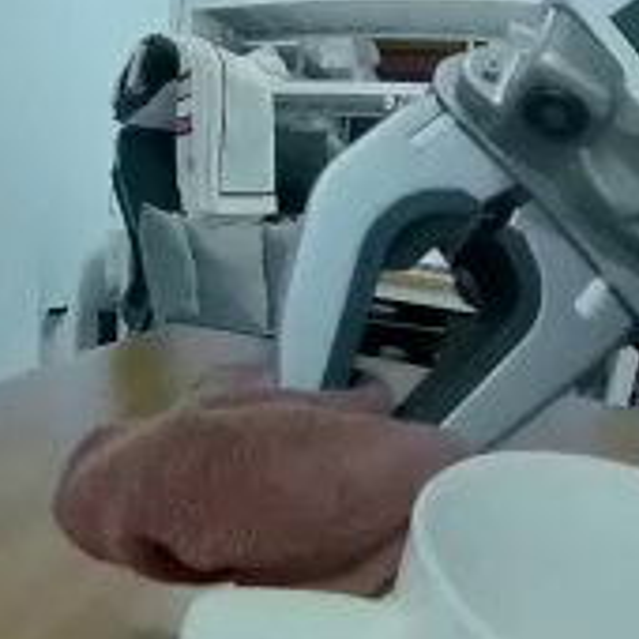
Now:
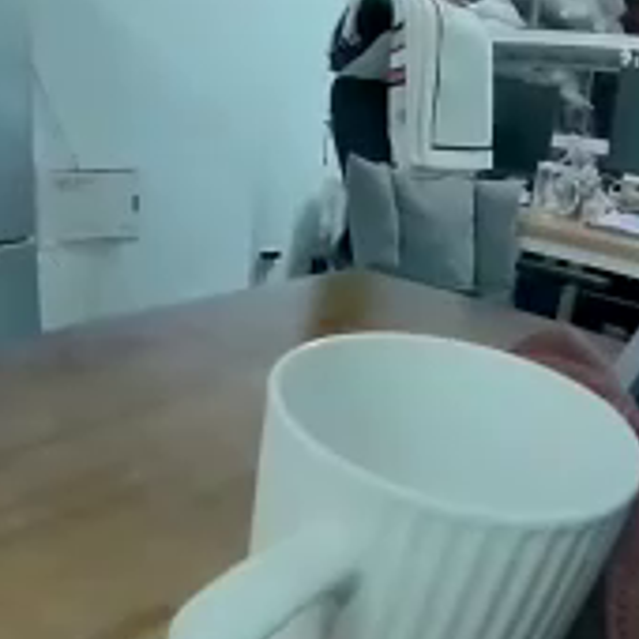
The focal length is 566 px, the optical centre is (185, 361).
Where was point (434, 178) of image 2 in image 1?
[223, 224]
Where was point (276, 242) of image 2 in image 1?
[63, 297]
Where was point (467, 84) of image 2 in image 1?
[251, 131]
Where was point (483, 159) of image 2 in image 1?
[267, 204]
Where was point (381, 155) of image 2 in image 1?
[172, 204]
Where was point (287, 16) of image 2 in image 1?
[61, 66]
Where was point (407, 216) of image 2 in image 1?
[202, 264]
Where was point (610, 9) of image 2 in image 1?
[366, 60]
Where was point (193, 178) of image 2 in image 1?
out of view
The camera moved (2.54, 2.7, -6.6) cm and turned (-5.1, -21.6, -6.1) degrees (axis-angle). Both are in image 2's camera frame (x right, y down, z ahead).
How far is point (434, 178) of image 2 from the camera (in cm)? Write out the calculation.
Same point in image 1: (223, 224)
Lens distortion: too large to triangulate
Estimated depth: about 119.8 cm
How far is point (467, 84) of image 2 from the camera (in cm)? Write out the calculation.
Same point in image 1: (251, 131)
Lens distortion: too large to triangulate
Estimated depth: about 116.1 cm
